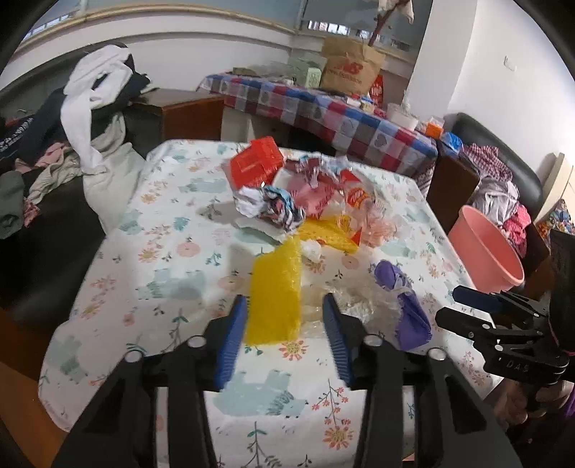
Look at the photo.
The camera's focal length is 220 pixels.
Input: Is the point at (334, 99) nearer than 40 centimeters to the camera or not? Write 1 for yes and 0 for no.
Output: 0
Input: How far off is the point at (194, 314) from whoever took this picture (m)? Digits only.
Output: 0.165
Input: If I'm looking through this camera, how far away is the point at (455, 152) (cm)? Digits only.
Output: 77.7
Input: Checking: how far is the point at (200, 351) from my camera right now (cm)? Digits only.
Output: 7.1
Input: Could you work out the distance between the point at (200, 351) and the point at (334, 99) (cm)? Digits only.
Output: 102.7
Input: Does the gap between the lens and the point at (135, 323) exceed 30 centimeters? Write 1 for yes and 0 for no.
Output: 0
